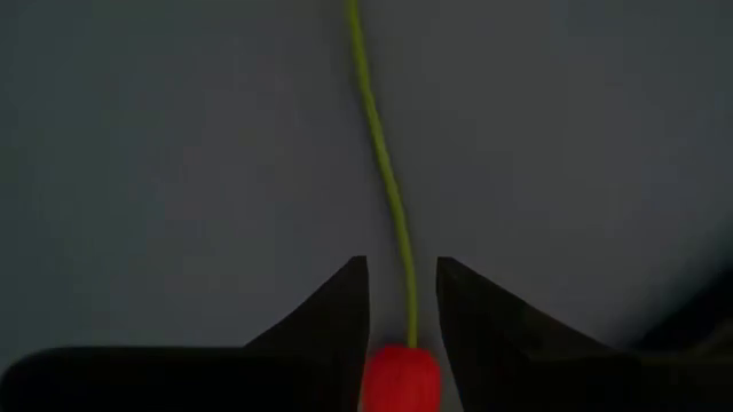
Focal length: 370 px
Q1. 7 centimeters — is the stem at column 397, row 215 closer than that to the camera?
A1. Nope.

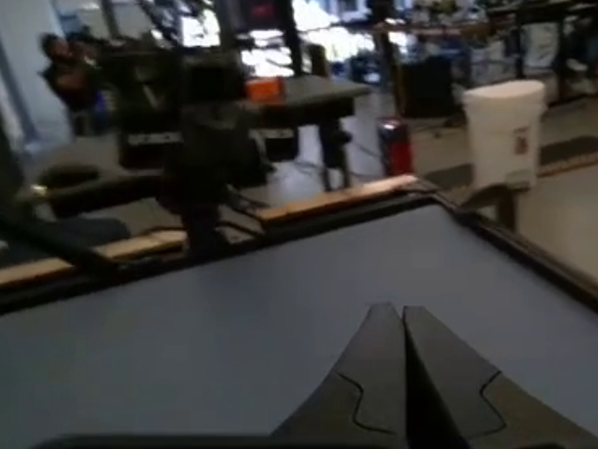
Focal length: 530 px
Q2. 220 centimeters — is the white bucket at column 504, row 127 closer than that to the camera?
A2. Nope.

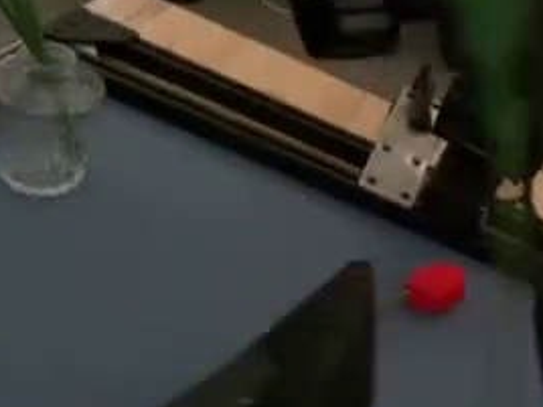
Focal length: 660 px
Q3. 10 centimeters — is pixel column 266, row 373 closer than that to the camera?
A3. Yep.

